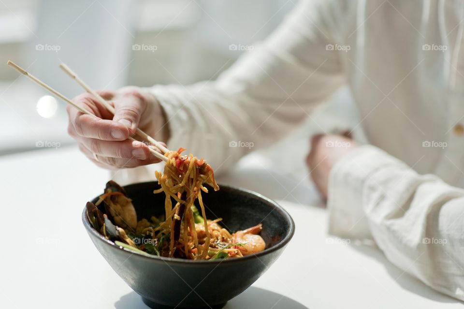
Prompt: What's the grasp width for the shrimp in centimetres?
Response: 2.4

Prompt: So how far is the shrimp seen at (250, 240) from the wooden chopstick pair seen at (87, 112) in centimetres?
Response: 18.0

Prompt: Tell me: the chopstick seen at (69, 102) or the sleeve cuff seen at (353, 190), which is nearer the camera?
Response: chopstick

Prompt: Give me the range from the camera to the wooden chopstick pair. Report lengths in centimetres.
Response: 60.8

